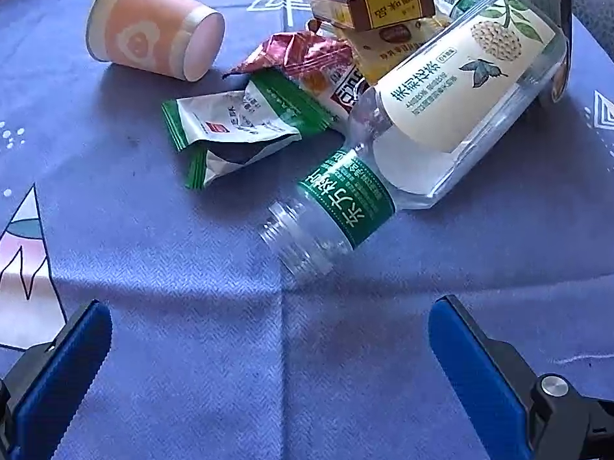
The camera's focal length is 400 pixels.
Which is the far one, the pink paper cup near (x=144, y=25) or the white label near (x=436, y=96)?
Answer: pink paper cup
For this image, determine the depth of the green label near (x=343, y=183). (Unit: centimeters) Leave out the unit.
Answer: 16.7
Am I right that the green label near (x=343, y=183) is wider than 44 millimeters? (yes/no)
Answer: No.
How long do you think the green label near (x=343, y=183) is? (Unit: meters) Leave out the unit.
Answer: 0.037
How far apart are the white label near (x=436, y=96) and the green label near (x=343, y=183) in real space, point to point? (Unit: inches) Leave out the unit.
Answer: 2.3
